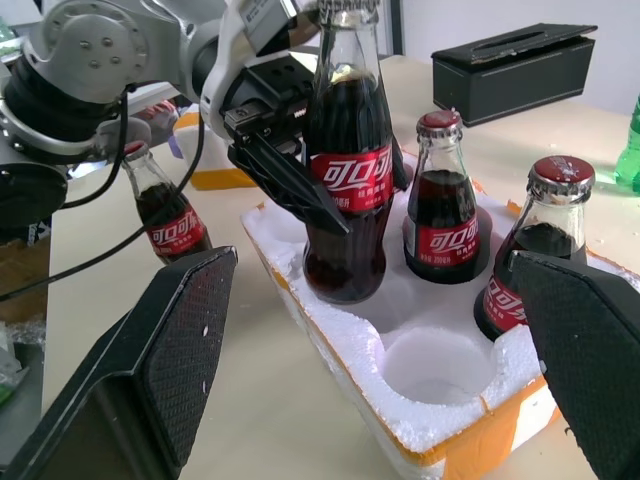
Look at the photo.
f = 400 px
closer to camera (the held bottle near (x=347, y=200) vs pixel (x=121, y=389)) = pixel (x=121, y=389)
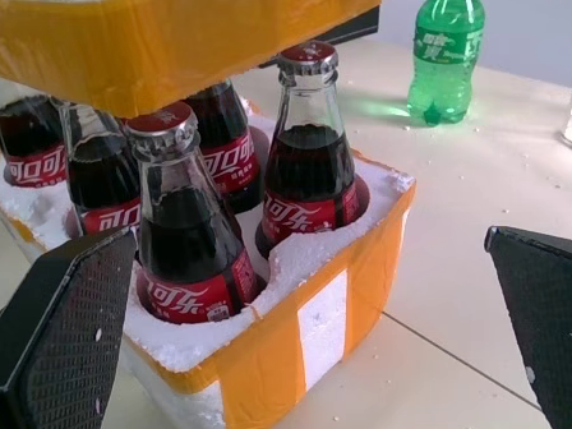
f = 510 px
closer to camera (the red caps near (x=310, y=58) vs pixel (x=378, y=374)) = the red caps near (x=310, y=58)
